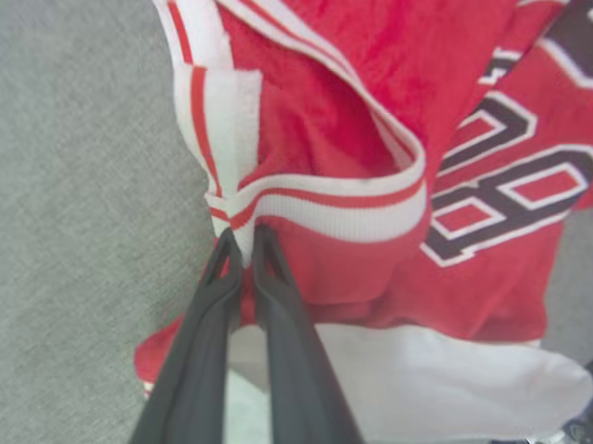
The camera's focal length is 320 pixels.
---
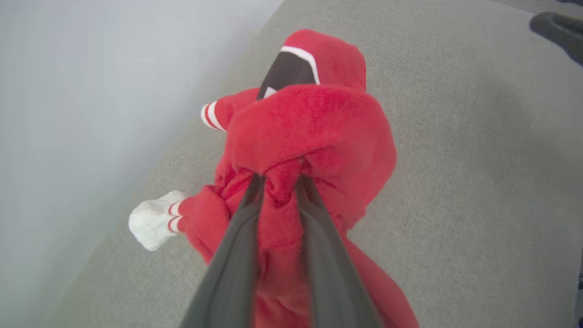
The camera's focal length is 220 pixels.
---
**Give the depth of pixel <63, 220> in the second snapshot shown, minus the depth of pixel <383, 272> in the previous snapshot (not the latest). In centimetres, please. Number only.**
27.3

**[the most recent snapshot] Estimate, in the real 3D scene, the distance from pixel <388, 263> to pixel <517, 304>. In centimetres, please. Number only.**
13.4

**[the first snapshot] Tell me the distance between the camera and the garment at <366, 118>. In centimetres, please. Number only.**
11.8

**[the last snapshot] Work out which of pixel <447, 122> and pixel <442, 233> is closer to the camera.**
pixel <442, 233>

